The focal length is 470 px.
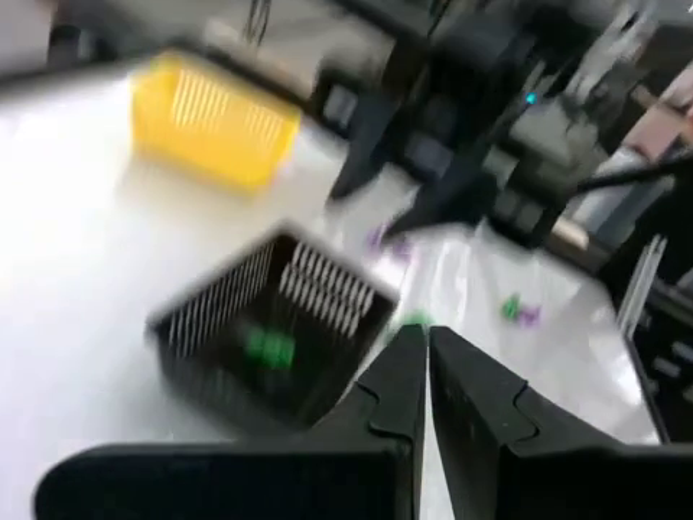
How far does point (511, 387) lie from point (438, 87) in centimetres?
25.3

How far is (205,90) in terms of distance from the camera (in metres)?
0.524

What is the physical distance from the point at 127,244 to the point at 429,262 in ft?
1.013

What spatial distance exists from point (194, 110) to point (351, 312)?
311 millimetres

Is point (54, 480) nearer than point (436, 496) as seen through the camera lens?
Yes

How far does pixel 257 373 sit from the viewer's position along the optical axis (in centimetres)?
32.6

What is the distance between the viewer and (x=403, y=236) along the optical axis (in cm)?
26.5

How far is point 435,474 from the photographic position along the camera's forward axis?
322mm

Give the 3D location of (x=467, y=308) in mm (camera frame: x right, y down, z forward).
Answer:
(130, 52, 492)

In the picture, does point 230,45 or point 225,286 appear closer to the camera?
point 225,286

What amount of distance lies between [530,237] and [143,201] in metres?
0.322

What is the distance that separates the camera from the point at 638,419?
464mm

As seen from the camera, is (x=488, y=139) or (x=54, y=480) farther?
(x=488, y=139)

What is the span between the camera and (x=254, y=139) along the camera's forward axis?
0.550m

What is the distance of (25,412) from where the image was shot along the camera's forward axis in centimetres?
25.7

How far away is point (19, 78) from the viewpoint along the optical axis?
1.524 ft

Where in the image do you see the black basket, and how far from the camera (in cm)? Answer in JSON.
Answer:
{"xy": [266, 347], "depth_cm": 33.5}

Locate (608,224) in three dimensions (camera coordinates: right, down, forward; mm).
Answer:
(1680, -227, 2858)
